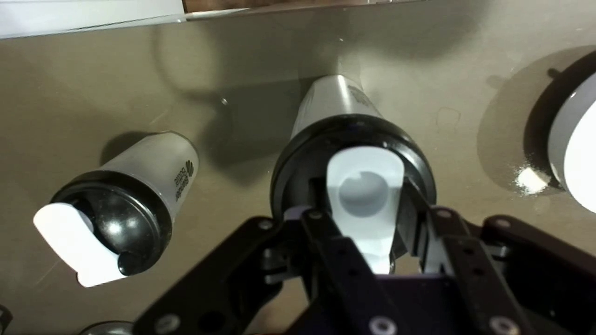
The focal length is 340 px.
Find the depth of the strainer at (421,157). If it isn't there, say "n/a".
n/a
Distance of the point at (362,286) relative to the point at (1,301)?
68.1 cm.
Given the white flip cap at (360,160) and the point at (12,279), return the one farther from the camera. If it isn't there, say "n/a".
The point at (12,279).
